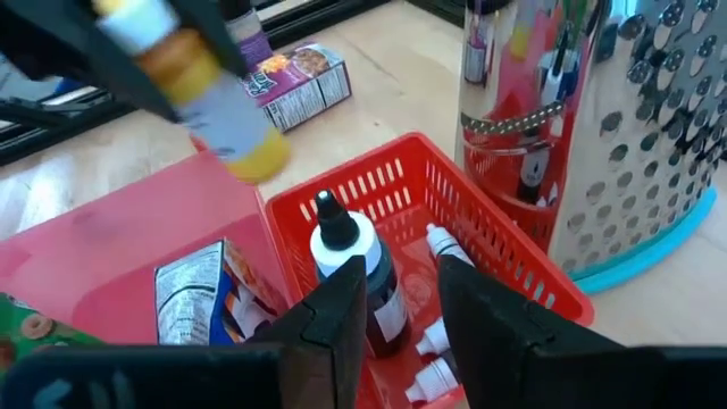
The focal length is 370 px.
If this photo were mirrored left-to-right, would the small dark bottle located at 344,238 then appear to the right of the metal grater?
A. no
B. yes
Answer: B. yes
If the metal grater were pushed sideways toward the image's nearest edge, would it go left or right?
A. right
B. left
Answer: A. right
